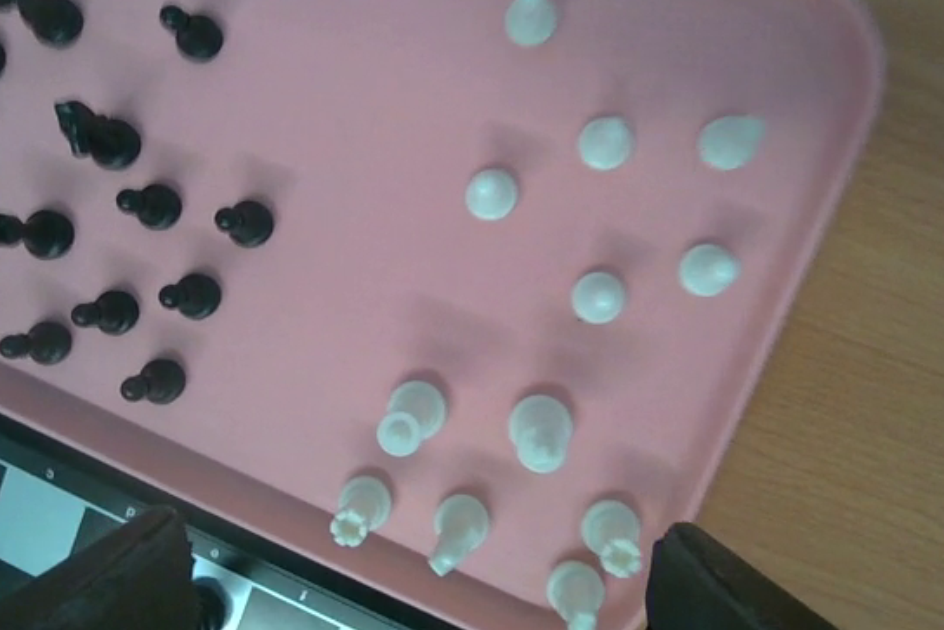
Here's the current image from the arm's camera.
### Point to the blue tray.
I can't spot any blue tray.

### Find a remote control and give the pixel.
I can't see the remote control here.

